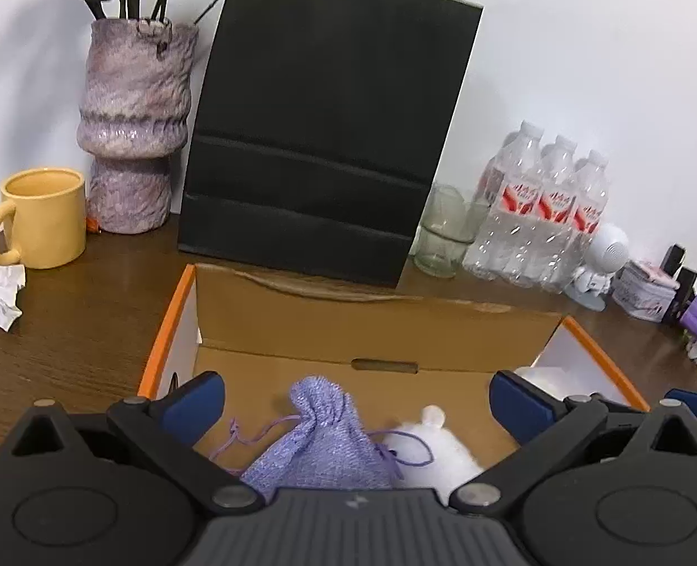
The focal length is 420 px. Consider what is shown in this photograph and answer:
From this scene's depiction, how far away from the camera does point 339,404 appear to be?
0.749ft

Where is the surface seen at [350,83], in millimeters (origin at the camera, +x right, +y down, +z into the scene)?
(2, -197, 378)

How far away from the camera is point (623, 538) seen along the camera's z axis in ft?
0.137

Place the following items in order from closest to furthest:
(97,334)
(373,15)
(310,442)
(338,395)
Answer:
1. (310,442)
2. (338,395)
3. (97,334)
4. (373,15)

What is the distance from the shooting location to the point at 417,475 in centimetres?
19.9

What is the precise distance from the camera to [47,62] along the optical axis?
406 mm

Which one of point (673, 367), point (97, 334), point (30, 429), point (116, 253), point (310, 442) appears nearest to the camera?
point (30, 429)

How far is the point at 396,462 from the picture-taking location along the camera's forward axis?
0.212 meters

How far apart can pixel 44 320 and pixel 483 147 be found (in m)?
0.555

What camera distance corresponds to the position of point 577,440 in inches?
2.85

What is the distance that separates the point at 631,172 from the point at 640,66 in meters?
0.182

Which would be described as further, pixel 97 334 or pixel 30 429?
pixel 97 334

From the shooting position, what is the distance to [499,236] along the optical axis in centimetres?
54.8

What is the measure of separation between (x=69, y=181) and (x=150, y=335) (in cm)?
21.5

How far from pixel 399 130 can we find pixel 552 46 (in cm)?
29.7

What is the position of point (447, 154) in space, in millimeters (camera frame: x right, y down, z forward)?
(135, -174, 537)

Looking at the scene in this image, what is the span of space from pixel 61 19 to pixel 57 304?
16.17 inches

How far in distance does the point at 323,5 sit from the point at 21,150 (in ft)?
1.603

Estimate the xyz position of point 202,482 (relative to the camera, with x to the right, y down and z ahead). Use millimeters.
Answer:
(-25, 35, 63)

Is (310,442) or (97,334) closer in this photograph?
(310,442)

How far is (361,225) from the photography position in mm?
446

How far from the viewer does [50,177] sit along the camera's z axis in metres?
0.362

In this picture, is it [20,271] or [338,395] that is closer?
[338,395]
